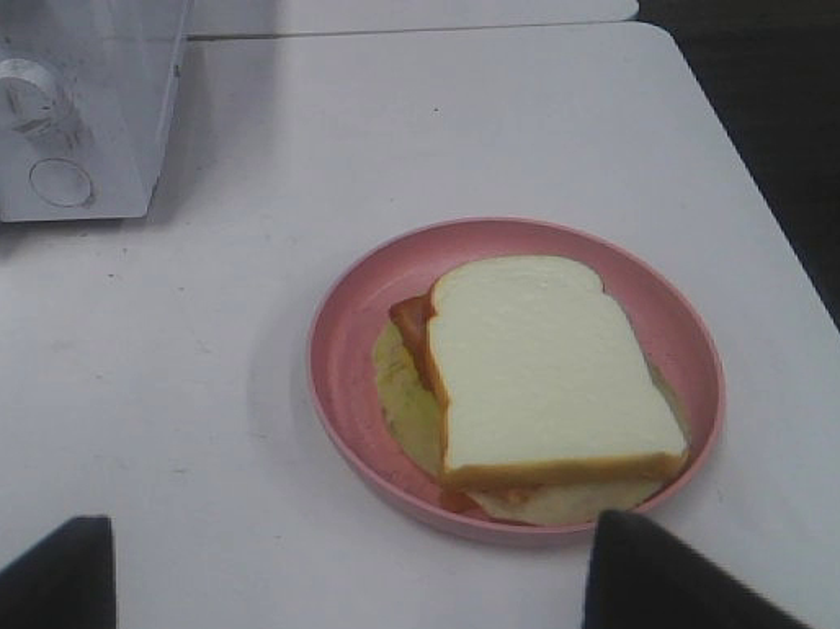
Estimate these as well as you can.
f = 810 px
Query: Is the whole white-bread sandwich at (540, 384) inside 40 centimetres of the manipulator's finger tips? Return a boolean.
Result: True
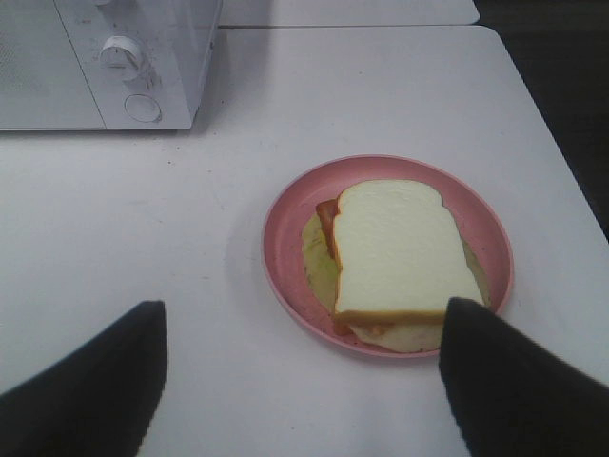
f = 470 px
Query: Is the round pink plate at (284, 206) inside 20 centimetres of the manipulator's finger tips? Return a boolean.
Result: False
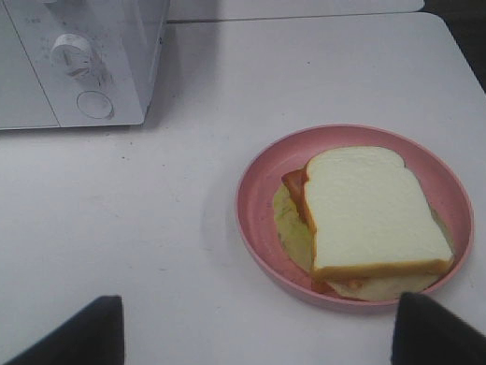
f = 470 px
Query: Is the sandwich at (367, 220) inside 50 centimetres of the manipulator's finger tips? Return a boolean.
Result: True
